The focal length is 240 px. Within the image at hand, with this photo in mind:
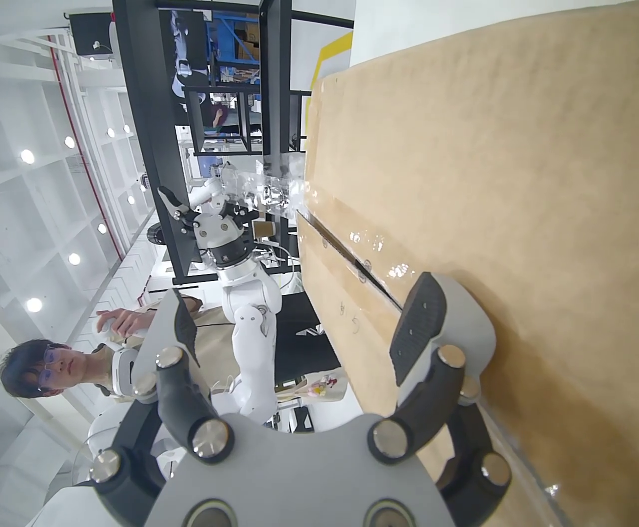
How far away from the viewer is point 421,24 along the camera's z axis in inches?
11.02

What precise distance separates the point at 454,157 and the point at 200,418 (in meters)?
0.129

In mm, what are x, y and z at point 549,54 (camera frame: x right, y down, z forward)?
(70, -61, 61)

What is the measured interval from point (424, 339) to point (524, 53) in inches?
3.85

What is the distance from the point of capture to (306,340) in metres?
0.803

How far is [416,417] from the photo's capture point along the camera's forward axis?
63 mm

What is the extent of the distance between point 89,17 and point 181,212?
4.078 m

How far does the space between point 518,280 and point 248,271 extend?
385 mm

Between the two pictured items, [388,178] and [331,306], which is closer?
[388,178]

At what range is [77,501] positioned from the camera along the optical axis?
11.74 inches

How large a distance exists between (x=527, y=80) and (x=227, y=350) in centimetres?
80.2

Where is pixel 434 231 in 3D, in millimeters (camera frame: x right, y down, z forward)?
(59, -14, 116)

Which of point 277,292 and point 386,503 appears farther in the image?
point 277,292

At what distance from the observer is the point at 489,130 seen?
0.274 feet

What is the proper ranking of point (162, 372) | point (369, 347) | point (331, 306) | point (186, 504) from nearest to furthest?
point (186, 504) < point (162, 372) < point (369, 347) < point (331, 306)

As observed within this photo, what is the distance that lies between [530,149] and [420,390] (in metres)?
0.083

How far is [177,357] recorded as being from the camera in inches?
2.94

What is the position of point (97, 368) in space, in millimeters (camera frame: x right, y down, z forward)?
(-735, 366, 804)

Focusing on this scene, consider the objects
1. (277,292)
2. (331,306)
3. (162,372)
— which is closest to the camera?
(162,372)

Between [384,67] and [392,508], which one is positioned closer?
[392,508]

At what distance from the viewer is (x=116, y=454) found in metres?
0.061

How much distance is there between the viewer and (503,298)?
3.47 inches

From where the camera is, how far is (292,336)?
79.3 centimetres
